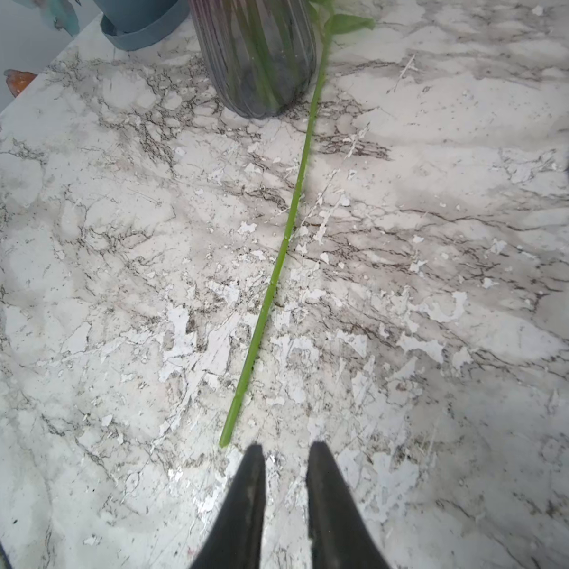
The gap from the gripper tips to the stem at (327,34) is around 37.1 cm.
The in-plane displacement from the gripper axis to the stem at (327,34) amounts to 4.8 cm to the right and 15.4 cm up.
